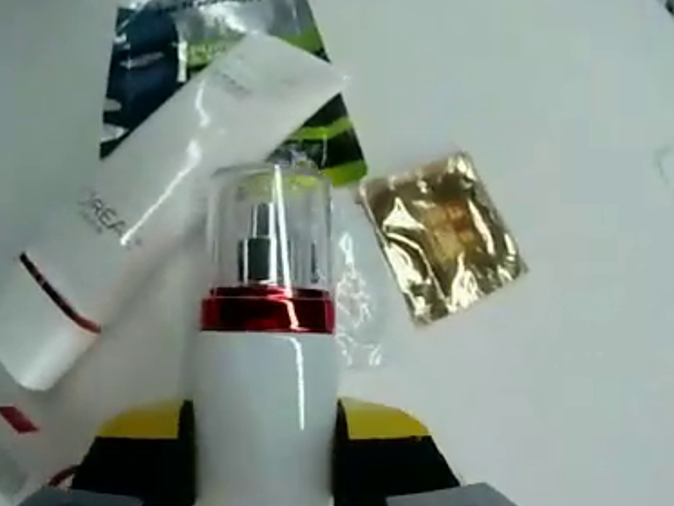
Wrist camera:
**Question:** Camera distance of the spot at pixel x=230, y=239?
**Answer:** 96 mm from the camera.

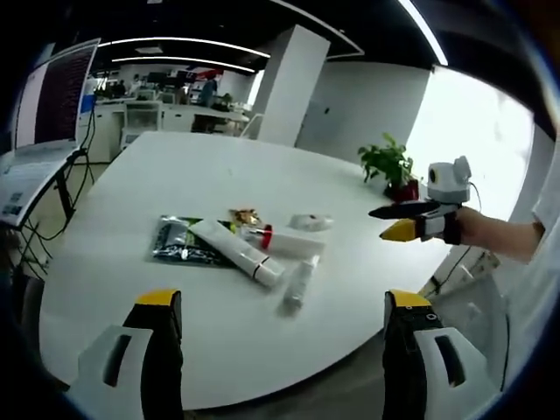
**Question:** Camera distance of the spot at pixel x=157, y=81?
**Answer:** 3091 mm from the camera.

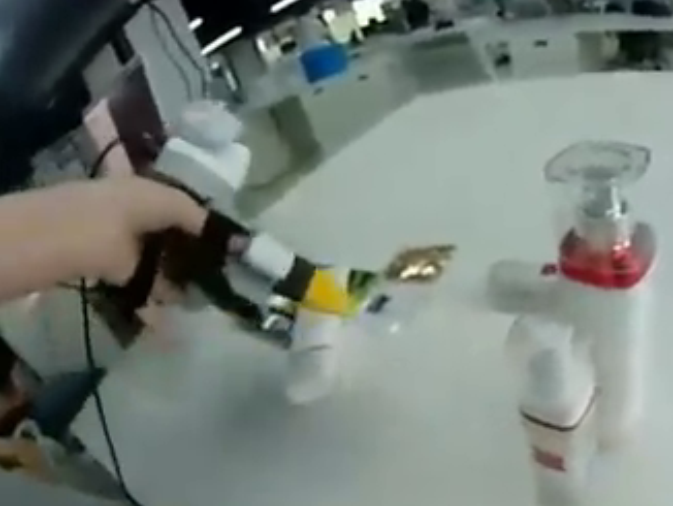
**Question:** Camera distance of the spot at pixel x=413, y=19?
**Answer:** 4891 mm from the camera.

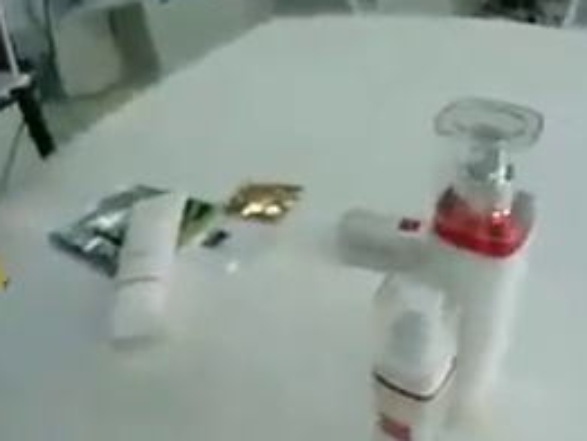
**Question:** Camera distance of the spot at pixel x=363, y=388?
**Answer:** 268 mm from the camera.

